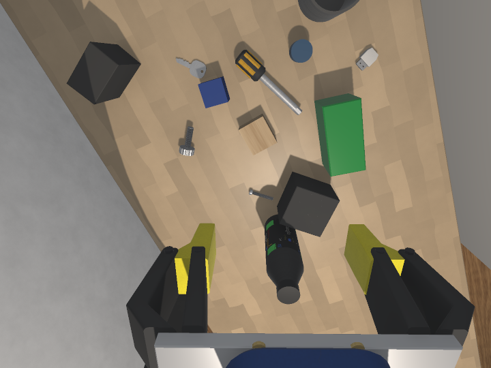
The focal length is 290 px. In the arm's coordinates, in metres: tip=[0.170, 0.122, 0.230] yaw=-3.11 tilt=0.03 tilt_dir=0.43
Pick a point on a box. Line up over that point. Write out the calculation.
Box: at (307, 204)
Where the gripper would land: (266, 134)
Offset right in the picture ~ 0.064 m
Offset up in the picture ~ -0.098 m
Picture right, in the arm's axes = (cos(yaw), sin(yaw)) = (cos(-3.11), sin(-3.11)) = (-1.000, -0.032)
Picture up, in the arm's axes = (-sin(yaw), cos(yaw)) = (0.032, -1.000)
Move = offset right * picture right + offset up * picture up = 0.064 * (-1.000, -0.032) + (-0.098) * (0.032, -1.000) = (-0.067, 0.096) m
New position = tip + move = (0.170, 0.122) + (-0.067, 0.096) = (0.103, 0.218) m
Length of the move = sqrt((-0.067)**2 + 0.096**2) = 0.117 m
Lined up already (within 0.02 m)? 0.117 >= 0.02, so no
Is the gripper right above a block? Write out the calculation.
Block: at (257, 134)
Where the gripper would land: (266, 134)
Offset right in the picture ~ -0.014 m
Offset up in the picture ~ -0.002 m
Picture right, in the arm's axes = (cos(yaw), sin(yaw)) = (cos(-3.11), sin(-3.11)) = (-1.000, -0.032)
Picture up, in the arm's axes = (-sin(yaw), cos(yaw)) = (0.032, -1.000)
Move = offset right * picture right + offset up * picture up = -0.014 * (-1.000, -0.032) + (-0.002) * (0.032, -1.000) = (0.014, 0.002) m
New position = tip + move = (0.170, 0.122) + (0.014, 0.002) = (0.184, 0.124) m
Length of the move = sqrt(0.014**2 + 0.002**2) = 0.014 m
Lined up (within 0.02 m)? 0.014 < 0.02, so yes
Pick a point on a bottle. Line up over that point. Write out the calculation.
Bottle: at (283, 259)
Where the gripper would land: (266, 134)
Offset right in the picture ~ 0.026 m
Offset up in the picture ~ -0.154 m
Picture right, in the arm's axes = (cos(yaw), sin(yaw)) = (cos(-3.11), sin(-3.11)) = (-1.000, -0.032)
Picture up, in the arm's axes = (-sin(yaw), cos(yaw)) = (0.032, -1.000)
Move = offset right * picture right + offset up * picture up = 0.026 * (-1.000, -0.032) + (-0.154) * (0.032, -1.000) = (-0.031, 0.153) m
New position = tip + move = (0.170, 0.122) + (-0.031, 0.153) = (0.139, 0.275) m
Length of the move = sqrt((-0.031)**2 + 0.153**2) = 0.156 m
Lined up already (within 0.02 m)? 0.156 >= 0.02, so no
